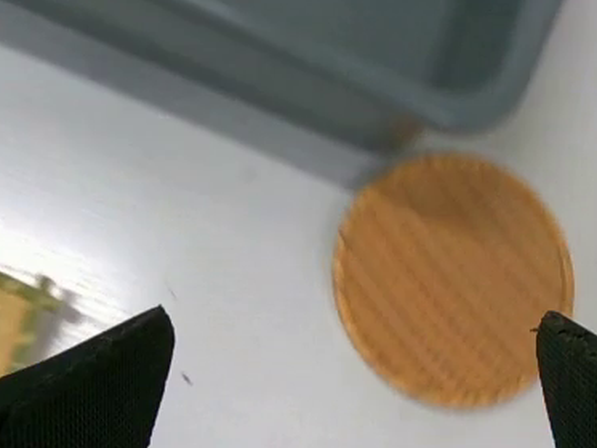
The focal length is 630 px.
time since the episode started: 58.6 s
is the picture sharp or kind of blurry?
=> it's rather blurry, with soft edges on most things.
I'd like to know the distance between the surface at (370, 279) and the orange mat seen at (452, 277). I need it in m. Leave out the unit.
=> 0.061
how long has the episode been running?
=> it's been running for 58.6 seconds.
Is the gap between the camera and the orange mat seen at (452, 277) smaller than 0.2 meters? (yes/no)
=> no
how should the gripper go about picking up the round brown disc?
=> pinch it gently by its rim, since it looks flat and low on the table.
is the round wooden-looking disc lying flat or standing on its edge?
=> lying flat
